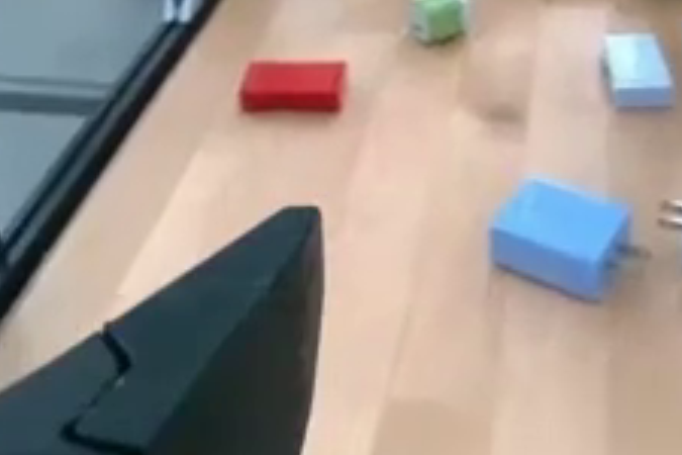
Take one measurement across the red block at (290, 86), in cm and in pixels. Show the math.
Actual size: about 6.3 cm
Endpoints: (240, 86), (344, 86)
Size in the image = 344 - 240 = 104 px
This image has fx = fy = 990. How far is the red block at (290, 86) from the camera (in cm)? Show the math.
Distance = focal length * actual size / size in the image = 990 * 6.3 / 104 = 60.0 cm
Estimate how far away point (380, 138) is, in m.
0.577
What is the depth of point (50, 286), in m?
0.482
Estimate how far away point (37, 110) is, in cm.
208.3
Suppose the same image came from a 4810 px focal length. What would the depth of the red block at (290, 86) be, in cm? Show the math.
Distance = focal length * actual size / size in the image = 4810 * 6.3 / 104 = 291.4 cm
